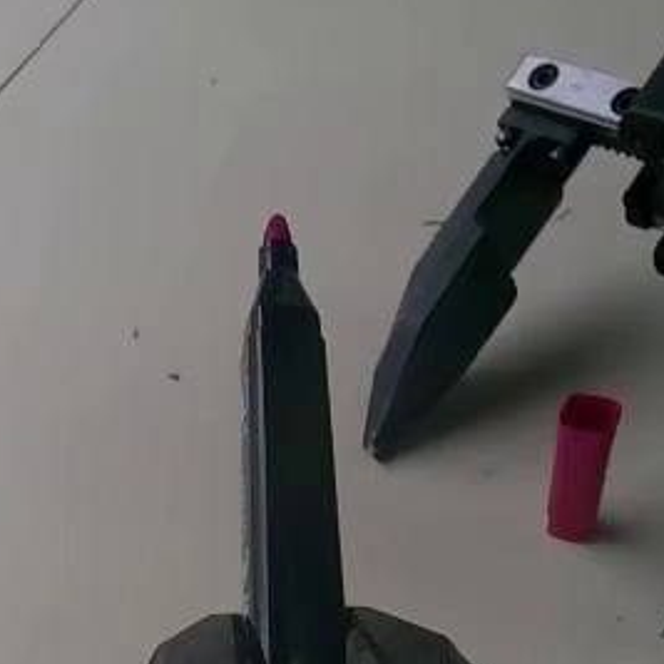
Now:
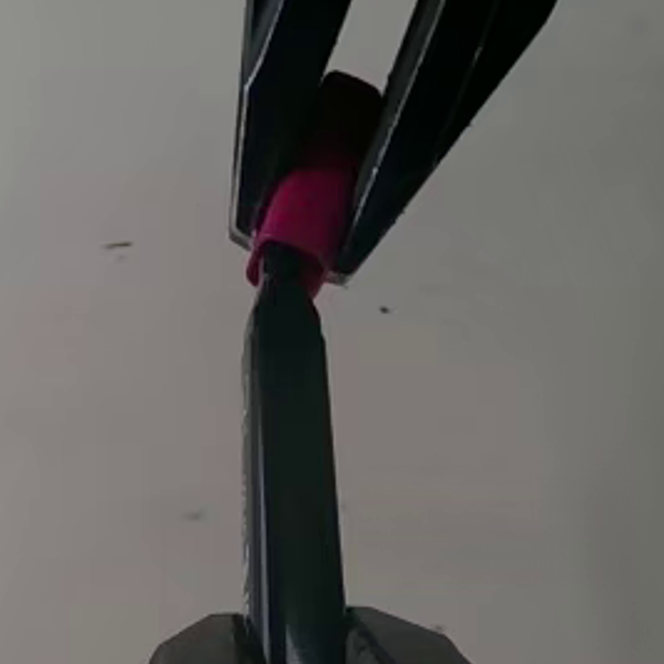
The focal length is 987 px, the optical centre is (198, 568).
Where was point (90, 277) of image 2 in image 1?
[401, 251]
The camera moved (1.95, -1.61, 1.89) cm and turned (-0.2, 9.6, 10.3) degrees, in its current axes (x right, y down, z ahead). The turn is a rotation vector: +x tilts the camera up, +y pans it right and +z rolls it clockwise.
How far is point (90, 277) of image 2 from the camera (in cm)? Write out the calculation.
Match in image 1: (401, 251)
Lens distortion: small
Without the rotation = (401, 251) rotated by (0.2, -9.6, -10.3) degrees = (175, 236)
Parallax in x = 175 − 90 = 85 px
Pixels from centre = 175 − 198 = -23 px
Depth = (focal length × move right − pixels from centre × move ahead) ÷ parallax = (987 × 1.95 − (-23) × 1.89) ÷ 85 = (1924.65 − (-43.47)) ÷ 85 = 1968.12 ÷ 85 = 23.2 cm
